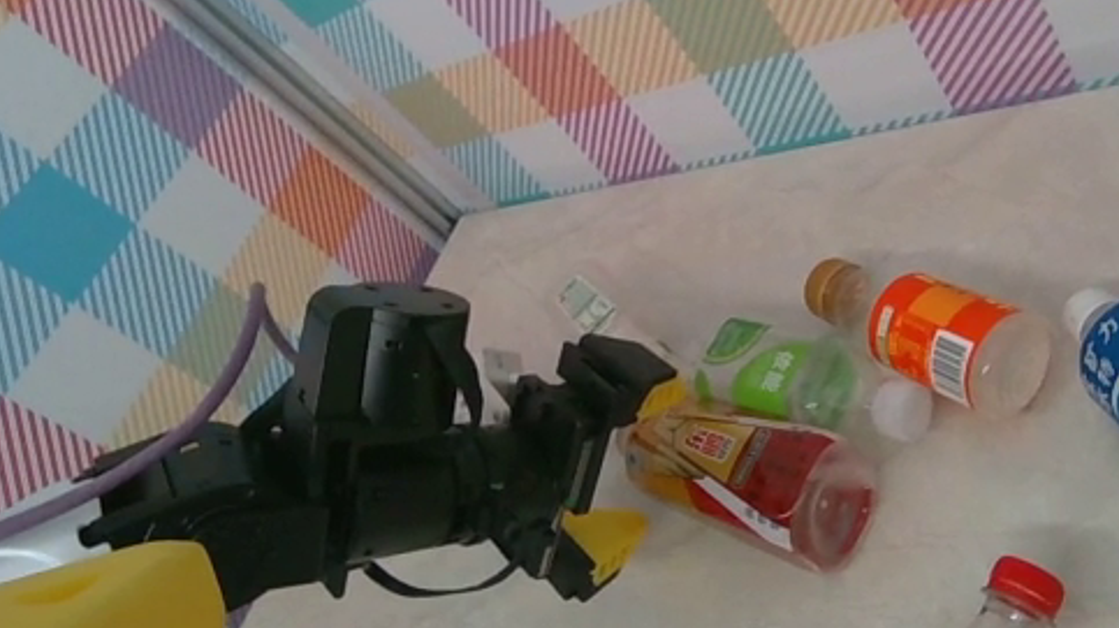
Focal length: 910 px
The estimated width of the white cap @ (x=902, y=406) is 3.5 centimetres.
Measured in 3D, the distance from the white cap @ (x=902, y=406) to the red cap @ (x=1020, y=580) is 11.2 centimetres.
